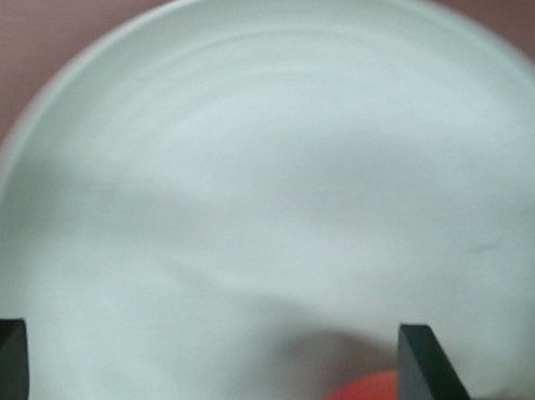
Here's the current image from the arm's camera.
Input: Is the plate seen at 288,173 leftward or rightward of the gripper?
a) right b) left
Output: a)
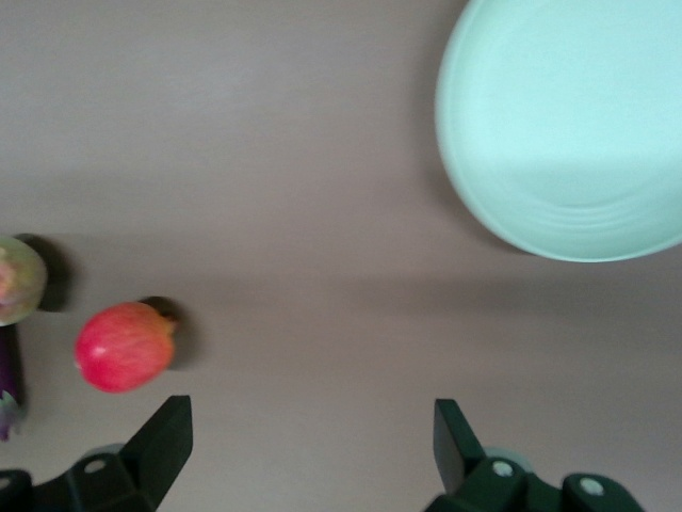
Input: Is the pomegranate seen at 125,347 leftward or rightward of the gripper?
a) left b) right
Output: a)
